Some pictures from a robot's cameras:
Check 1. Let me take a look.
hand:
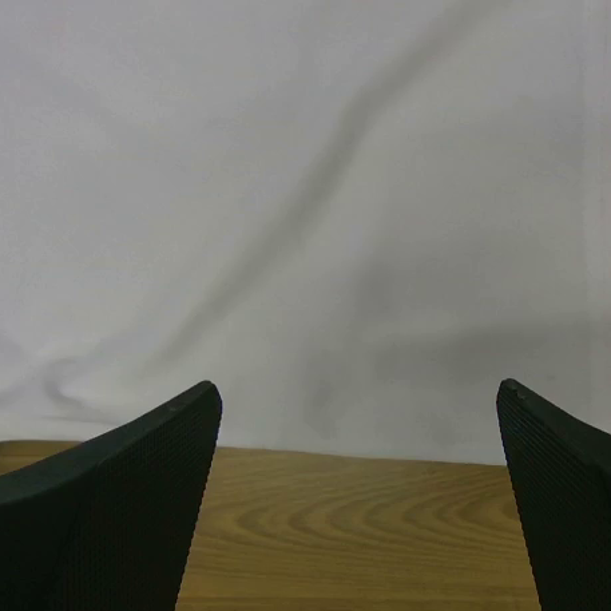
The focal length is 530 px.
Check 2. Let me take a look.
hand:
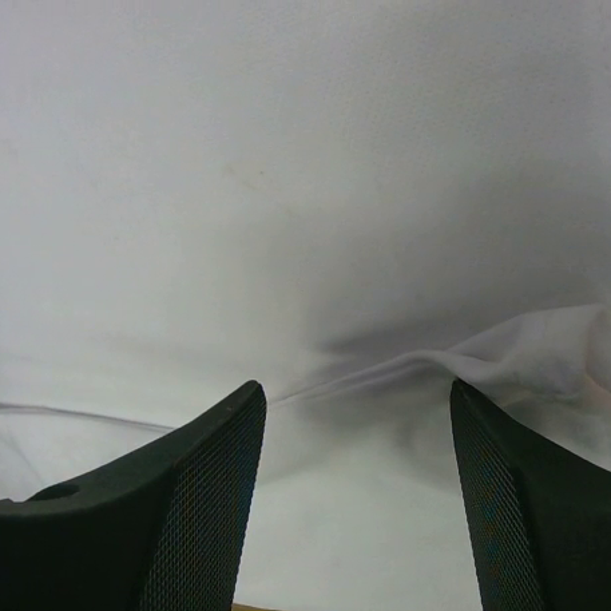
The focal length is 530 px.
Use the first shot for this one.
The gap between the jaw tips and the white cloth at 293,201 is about 12.3 cm.
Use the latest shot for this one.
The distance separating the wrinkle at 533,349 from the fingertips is 5.0 cm.
